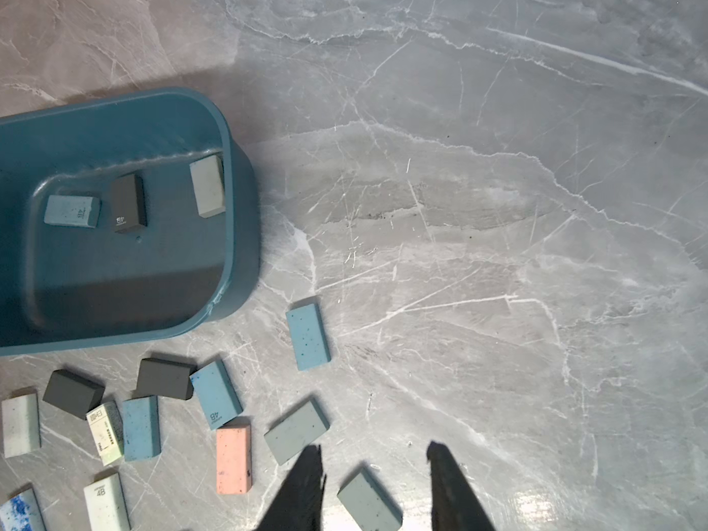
**Estimate how far the surface at column 101, row 443 lies from the surface at column 368, row 422 in the physical scene. Tell me briefly.**
Somewhere around 8.5in.

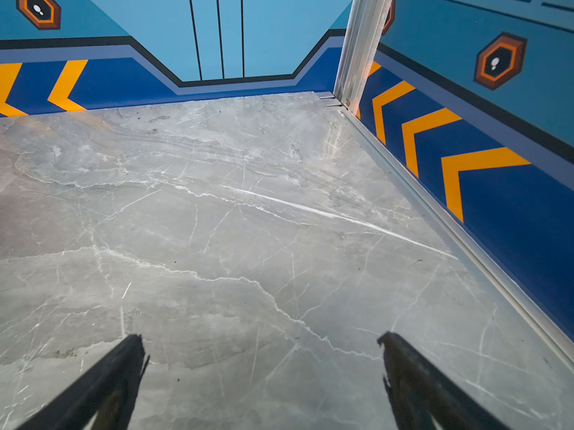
**Estimate how far the surface at column 13, row 68 lies from the surface at column 527, row 407 in the physical scene. Tell me briefly.**
Somewhere around 24.5in.

